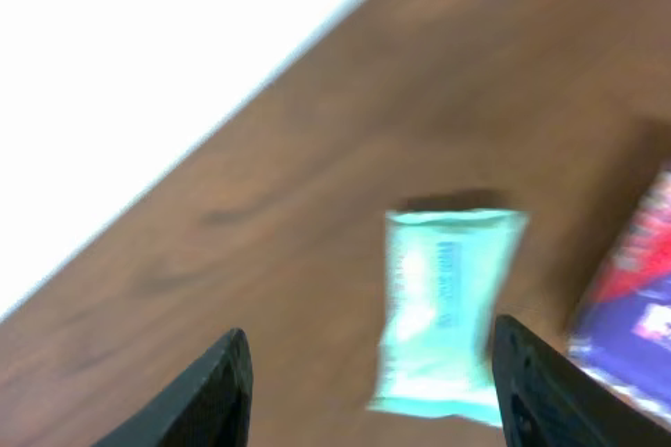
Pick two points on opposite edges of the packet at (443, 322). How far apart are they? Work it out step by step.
True span ≈ 13.1 cm
Edges: (432, 417), (457, 212)
Apparent span = √((457 - 432)² + (417 - 212)²) = 207 px
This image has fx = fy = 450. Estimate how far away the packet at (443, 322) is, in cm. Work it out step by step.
Depth = focal length × true span / apparent span = 450 × 13.1 / 207 = 28.5 cm
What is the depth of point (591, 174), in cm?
28.6
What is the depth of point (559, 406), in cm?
6.4
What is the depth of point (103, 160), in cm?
36.7
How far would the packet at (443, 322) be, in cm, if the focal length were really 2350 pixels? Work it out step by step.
Depth = focal length × true span / apparent span = 2350 × 13.1 / 207 = 148.7 cm
